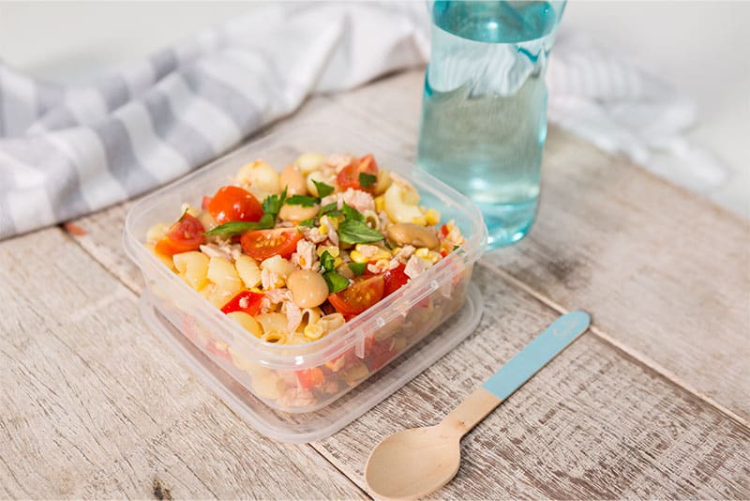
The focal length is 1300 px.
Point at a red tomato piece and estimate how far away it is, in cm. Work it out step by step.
Position in the image: (270, 242)
Opposite edges: (242, 245), (301, 237)
Span in the image = sqrt((301 - 242)^2 + (245 - 237)^2) = 60 px
Actual span: about 2.8 cm
Distance = focal length * actual span / span in the image = 1300 * 2.8 / 60 = 60.7 cm
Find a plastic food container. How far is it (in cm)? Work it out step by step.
Position in the image: (337, 352)
Opposite edges: (141, 301), (481, 310)
Span in the image = sqrt((481 - 141)^2 + (310 - 301)^2) = 340 px
Actual span: about 16.0 cm
Distance = focal length * actual span / span in the image = 1300 * 16.0 / 340 = 61.2 cm
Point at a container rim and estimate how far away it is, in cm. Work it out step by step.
Position in the image: (351, 326)
Opposite edges: (142, 273), (483, 250)
Span in the image = sqrt((483 - 142)^2 + (273 - 250)^2) = 342 px
Actual span: about 15.6 cm
Distance = focal length * actual span / span in the image = 1300 * 15.6 / 342 = 59.3 cm
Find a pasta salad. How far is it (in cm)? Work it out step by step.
Position in the image: (304, 243)
Opposite edges: (152, 251), (456, 226)
Span in the image = sqrt((456 - 152)^2 + (251 - 226)^2) = 305 px
Actual span: about 14.5 cm
Distance = focal length * actual span / span in the image = 1300 * 14.5 / 305 = 61.8 cm
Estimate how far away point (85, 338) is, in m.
0.638
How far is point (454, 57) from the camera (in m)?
0.660
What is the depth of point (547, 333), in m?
0.649
